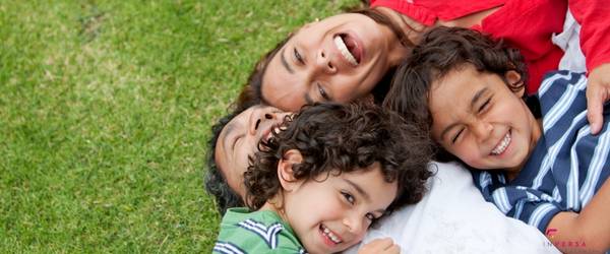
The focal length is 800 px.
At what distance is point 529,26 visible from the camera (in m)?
3.16

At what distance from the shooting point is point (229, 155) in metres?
2.93

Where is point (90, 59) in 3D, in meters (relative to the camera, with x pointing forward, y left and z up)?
(4.09, 1.09, 0.34)

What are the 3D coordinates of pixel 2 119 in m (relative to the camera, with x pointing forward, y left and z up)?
(3.85, 1.45, 0.04)

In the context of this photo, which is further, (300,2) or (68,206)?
(300,2)

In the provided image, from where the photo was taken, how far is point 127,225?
3348mm

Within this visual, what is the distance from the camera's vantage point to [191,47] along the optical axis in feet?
13.2

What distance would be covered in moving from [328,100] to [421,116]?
396 mm

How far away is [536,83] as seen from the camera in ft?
10.3

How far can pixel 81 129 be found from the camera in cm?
375

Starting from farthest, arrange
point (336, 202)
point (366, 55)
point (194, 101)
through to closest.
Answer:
1. point (194, 101)
2. point (366, 55)
3. point (336, 202)

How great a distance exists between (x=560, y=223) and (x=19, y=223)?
7.18 feet

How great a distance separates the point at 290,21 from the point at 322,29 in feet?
3.19

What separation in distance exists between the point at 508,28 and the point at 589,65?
0.41 metres

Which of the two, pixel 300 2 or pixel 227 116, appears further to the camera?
pixel 300 2

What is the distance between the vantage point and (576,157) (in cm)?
264

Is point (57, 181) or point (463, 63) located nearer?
point (463, 63)

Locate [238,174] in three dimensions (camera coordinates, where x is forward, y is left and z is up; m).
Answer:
(2.87, 0.24, -0.17)

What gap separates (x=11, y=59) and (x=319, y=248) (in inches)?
91.9

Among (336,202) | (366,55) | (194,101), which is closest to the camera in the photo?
(336,202)

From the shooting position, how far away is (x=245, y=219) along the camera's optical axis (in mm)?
2564

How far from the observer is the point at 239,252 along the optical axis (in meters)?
2.44

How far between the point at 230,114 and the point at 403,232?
1067 millimetres
